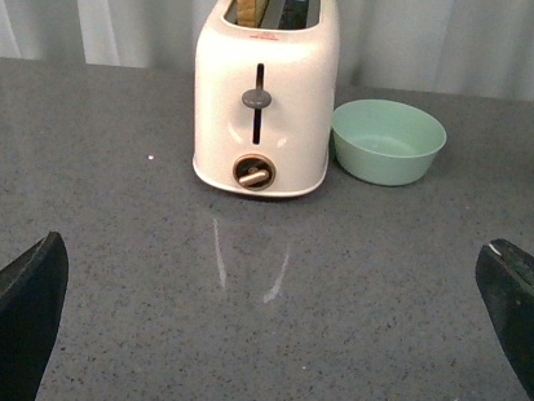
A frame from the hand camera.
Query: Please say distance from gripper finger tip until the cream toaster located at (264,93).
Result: 0.330 metres
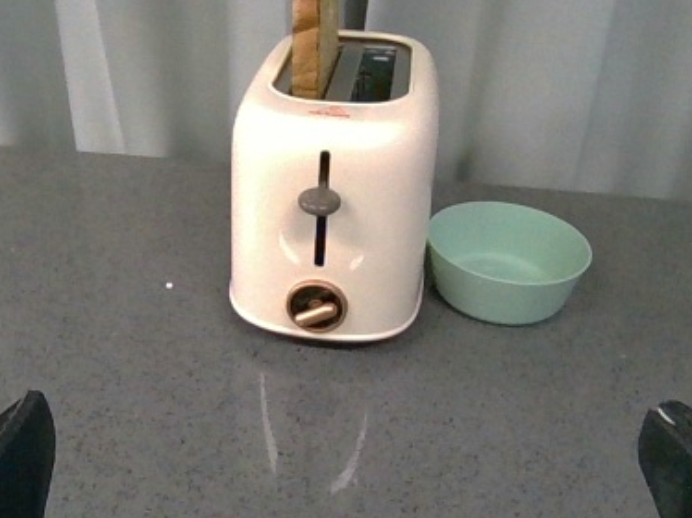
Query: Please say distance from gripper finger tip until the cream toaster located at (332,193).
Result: 0.328 metres
